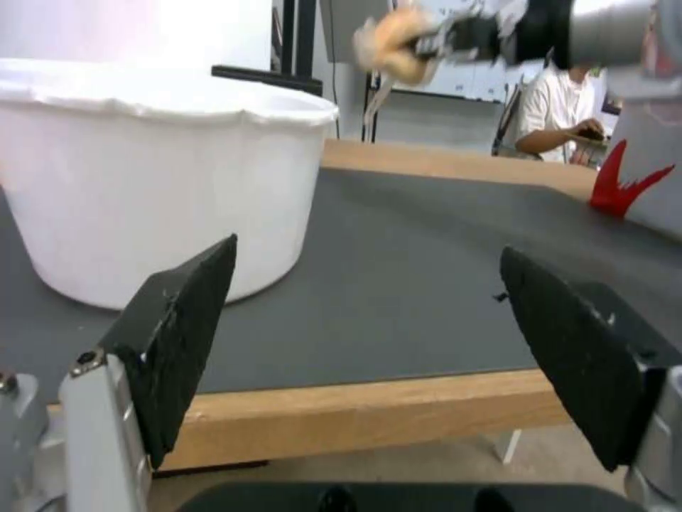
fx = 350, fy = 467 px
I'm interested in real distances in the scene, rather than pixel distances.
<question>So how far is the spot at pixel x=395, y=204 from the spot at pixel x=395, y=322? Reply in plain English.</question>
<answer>Around 224 mm.</answer>
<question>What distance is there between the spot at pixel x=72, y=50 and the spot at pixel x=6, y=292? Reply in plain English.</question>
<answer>Approximately 614 mm.</answer>
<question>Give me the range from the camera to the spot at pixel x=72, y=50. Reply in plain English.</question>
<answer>Maybe 661 mm.</answer>
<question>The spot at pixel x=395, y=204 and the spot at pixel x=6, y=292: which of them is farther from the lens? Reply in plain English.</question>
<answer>Looks like the spot at pixel x=395, y=204.</answer>
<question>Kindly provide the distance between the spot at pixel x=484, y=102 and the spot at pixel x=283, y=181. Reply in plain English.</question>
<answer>Close to 3415 mm.</answer>
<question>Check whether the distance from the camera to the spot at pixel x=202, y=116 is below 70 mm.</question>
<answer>no</answer>
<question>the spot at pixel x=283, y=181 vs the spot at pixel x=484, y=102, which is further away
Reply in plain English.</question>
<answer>Looks like the spot at pixel x=484, y=102.</answer>
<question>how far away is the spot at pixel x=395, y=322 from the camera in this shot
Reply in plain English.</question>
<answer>261 mm from the camera.</answer>
